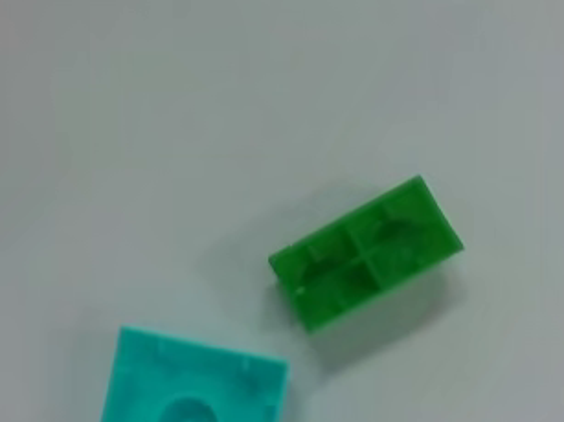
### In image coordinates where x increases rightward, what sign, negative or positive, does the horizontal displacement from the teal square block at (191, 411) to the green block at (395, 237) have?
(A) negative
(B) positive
B

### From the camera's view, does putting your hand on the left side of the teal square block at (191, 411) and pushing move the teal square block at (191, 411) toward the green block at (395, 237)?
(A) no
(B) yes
B

